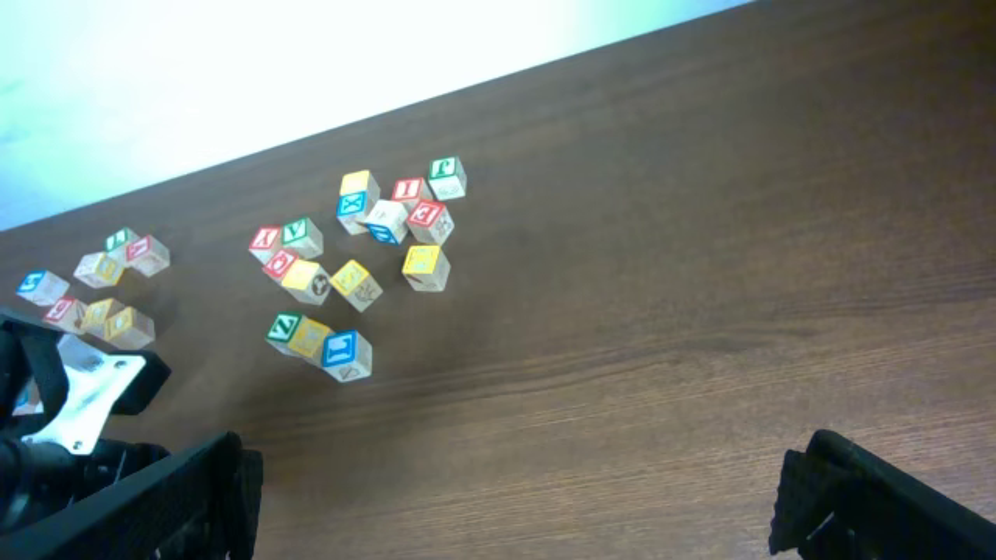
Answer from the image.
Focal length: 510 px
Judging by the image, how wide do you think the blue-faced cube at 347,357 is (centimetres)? 3.8 cm
